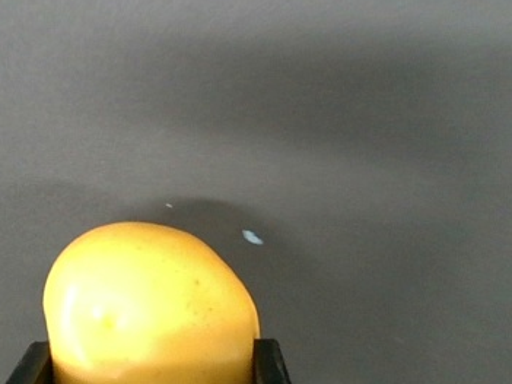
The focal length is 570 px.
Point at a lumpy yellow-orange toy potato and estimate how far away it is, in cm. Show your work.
Pixel: (152, 323)
Endpoints: (54, 373), (251, 373)
Span in the image = 251 - 54 = 197 px
Actual span: about 5.0 cm
Depth = focal length * actual span / span in the image = 570 * 5.0 / 197 = 14.5 cm
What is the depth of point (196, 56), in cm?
17.4
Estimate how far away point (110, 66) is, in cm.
17.7
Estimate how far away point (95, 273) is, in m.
0.139
